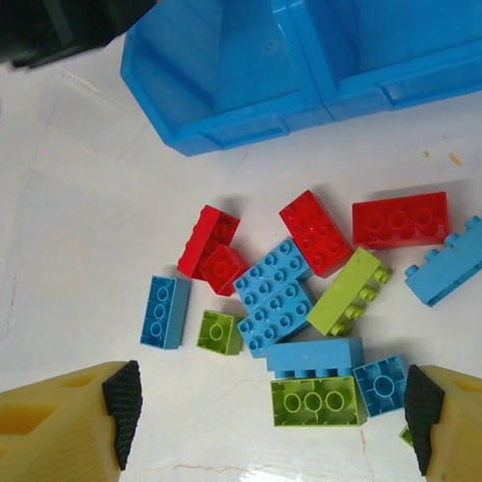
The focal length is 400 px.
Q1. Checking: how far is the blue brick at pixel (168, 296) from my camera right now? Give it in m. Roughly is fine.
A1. 0.36 m

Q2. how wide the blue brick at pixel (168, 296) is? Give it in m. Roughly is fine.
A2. 0.04 m

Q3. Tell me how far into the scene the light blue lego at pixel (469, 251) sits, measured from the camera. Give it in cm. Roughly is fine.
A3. 24 cm

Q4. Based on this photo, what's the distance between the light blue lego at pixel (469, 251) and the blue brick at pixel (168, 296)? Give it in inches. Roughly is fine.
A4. 10 in

